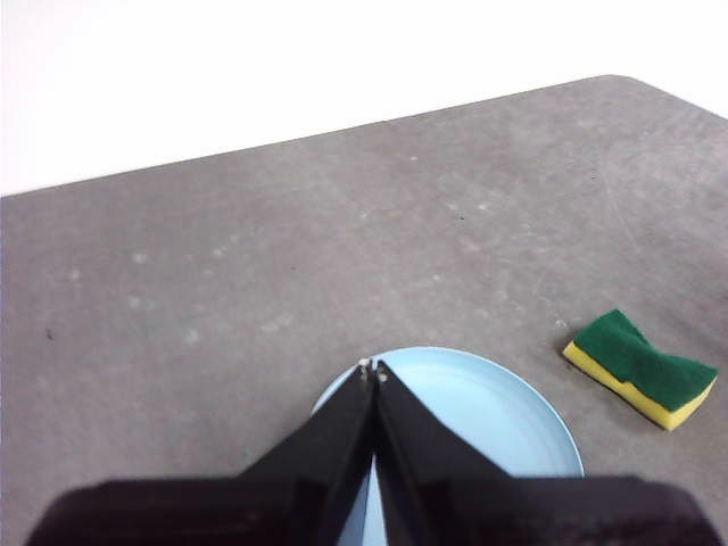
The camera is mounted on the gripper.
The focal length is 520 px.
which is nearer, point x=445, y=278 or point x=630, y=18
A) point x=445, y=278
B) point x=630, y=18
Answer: A
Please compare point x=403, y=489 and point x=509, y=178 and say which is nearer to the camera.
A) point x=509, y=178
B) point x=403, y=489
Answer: B
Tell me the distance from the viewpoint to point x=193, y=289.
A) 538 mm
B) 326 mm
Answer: A
